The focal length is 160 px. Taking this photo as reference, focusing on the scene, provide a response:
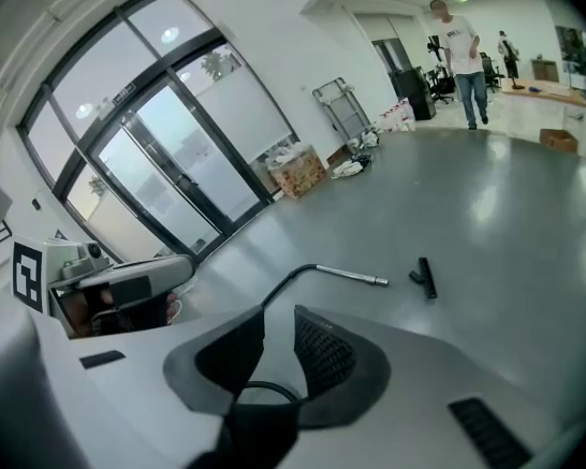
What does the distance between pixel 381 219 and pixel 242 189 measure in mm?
1889

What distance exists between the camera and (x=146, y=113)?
51.63 inches

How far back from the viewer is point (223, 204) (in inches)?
88.25

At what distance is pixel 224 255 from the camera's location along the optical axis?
6.970 ft

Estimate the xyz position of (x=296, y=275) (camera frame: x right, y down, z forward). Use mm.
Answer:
(30, 313, 1230)

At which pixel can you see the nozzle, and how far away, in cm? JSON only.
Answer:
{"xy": [426, 278], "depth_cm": 70.5}

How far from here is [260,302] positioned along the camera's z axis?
121.2cm

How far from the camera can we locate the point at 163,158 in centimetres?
165.3

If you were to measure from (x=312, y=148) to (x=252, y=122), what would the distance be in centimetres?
94.6

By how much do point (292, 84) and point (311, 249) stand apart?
2.202 metres

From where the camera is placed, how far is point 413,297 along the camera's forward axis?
0.689 meters

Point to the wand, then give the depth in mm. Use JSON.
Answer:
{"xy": [351, 273], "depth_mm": 979}

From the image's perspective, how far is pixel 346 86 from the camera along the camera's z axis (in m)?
1.855

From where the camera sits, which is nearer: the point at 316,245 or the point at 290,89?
the point at 316,245

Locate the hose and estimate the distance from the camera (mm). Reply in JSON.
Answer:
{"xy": [282, 284], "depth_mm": 1212}

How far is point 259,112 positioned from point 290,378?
2845 mm

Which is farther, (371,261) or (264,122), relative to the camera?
(264,122)

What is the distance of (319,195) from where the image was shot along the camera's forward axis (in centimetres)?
193.6

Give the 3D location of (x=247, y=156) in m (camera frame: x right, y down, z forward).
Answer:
(-0.651, -1.135, 2.144)

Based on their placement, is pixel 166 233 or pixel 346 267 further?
pixel 166 233
